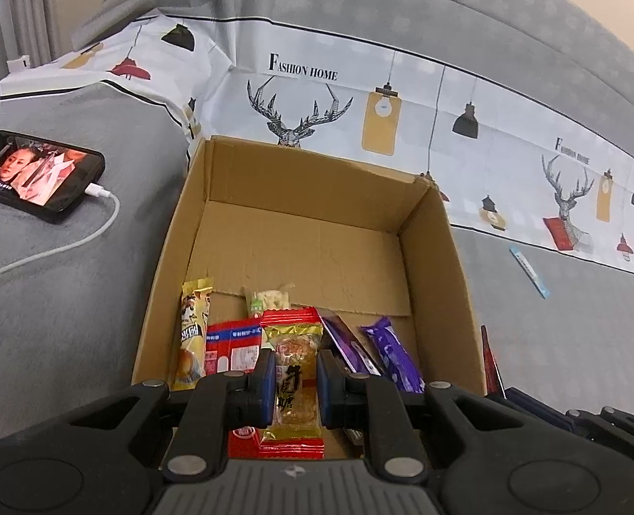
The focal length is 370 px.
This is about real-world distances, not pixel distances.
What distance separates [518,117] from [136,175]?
67.6 cm

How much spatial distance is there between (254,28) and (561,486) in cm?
61.7

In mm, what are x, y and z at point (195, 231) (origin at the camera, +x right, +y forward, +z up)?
(-139, 408, 30)

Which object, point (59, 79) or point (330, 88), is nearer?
point (59, 79)

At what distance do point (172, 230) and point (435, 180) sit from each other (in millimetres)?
487

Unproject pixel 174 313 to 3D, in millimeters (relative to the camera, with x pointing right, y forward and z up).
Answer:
(-136, 332, -53)

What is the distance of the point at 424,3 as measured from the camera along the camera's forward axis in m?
0.506

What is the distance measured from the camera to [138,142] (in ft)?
1.086

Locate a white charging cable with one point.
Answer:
[60, 250]

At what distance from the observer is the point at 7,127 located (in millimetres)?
274

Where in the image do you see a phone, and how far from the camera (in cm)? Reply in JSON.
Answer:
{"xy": [30, 176], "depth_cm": 23.6}

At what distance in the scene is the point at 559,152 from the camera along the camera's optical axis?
2.129 ft

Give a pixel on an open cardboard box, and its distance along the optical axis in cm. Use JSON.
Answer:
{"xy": [436, 245], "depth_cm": 40.4}

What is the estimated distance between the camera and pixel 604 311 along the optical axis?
1.850 feet

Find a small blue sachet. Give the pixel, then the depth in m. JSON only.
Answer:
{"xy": [530, 270], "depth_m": 0.568}

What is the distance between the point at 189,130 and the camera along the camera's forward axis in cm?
42.7

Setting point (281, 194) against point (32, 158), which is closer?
point (32, 158)

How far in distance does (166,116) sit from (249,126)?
213mm

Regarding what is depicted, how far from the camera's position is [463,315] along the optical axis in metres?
0.333

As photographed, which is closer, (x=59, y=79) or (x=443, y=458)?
(x=443, y=458)

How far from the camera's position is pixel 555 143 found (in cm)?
64.0
